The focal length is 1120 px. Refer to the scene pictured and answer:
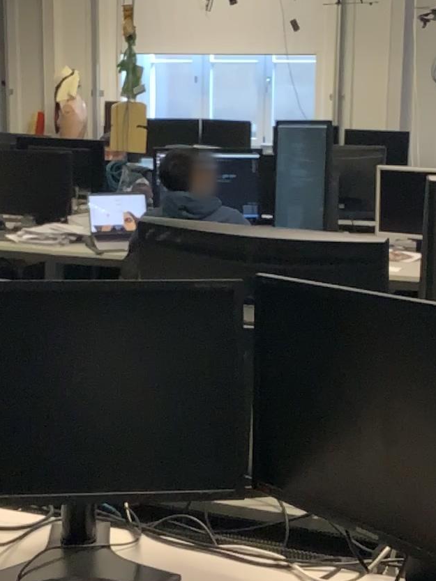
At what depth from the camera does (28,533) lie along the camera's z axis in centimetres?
205

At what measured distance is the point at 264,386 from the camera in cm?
181

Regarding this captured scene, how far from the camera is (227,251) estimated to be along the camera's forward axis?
2294 mm

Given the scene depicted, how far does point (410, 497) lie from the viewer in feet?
5.14

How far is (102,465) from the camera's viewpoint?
1.79 metres

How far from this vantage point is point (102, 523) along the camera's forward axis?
2105mm

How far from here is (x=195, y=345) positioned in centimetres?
182
